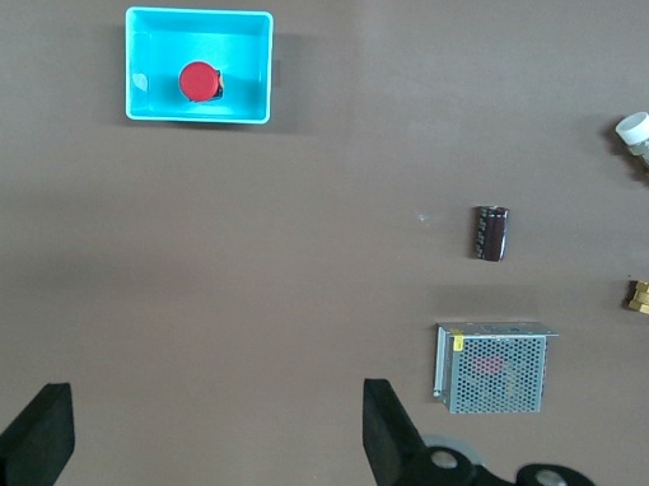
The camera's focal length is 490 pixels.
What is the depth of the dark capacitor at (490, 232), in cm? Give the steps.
True span ≈ 6.1 cm
Endpoints: (489, 259), (492, 206)
Apparent span = √((492 - 489)² + (259 - 206)²) = 53 px
Distance from the camera = focal length · true span / apparent span = 490 · 6.1 / 53 = 56.4 cm
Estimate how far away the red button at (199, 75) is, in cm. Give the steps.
True span ≈ 3.7 cm
Endpoints: (199, 61), (199, 101)
Apparent span = 101 - 61 = 40 px
Distance from the camera = focal length · true span / apparent span = 490 · 3.7 / 40 = 45.3 cm
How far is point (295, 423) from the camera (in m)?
0.621
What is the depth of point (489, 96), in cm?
56.1
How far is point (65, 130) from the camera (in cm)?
56.3
